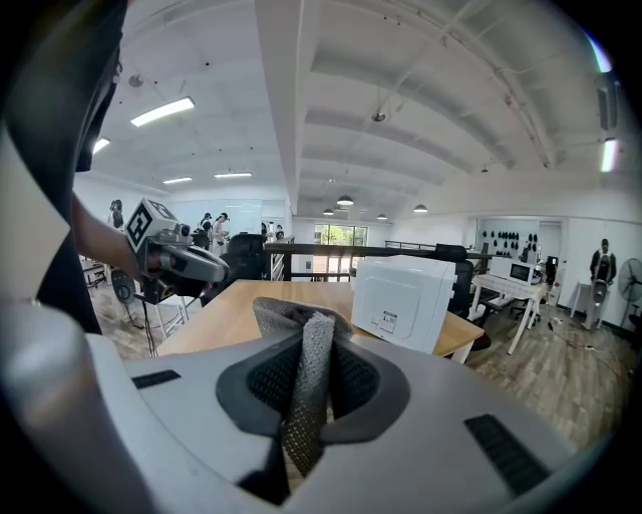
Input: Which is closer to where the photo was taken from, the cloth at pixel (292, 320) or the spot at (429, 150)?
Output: the cloth at pixel (292, 320)
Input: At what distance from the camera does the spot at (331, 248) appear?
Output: 1.21 meters
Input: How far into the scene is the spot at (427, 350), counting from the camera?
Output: 0.34 meters
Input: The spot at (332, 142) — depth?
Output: 3.55 meters
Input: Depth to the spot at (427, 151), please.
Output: 3.19 meters
